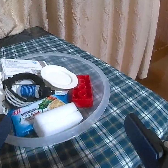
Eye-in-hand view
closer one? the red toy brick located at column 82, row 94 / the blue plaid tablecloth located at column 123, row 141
the blue plaid tablecloth

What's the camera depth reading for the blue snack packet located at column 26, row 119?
179 millimetres

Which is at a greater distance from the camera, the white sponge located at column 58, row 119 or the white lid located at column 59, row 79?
the white lid

